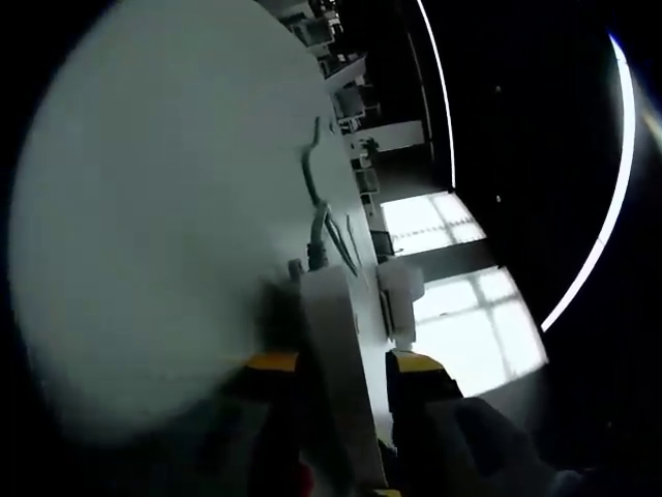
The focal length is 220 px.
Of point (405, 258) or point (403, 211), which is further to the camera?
point (403, 211)

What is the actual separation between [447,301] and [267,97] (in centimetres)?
312.6

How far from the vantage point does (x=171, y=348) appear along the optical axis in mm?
45

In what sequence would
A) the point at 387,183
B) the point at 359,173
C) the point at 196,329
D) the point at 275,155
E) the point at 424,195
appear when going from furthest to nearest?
1. the point at 387,183
2. the point at 424,195
3. the point at 359,173
4. the point at 275,155
5. the point at 196,329

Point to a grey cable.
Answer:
(318, 226)

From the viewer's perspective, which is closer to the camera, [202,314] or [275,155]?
[202,314]

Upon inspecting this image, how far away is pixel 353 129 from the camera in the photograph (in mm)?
2820

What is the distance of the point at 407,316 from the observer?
3.524 ft

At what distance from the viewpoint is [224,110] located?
9.0 cm

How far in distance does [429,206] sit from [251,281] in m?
4.732

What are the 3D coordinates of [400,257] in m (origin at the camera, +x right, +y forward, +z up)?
(0.947, 3.542, -0.118)

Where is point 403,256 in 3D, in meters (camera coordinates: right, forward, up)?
(1.002, 3.545, -0.101)

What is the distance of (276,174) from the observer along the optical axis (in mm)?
153

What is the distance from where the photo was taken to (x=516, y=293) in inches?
93.54

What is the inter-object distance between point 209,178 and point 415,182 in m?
5.544

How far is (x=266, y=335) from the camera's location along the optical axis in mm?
99

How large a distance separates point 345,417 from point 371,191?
3378 millimetres

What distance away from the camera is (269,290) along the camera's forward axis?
0.376ft
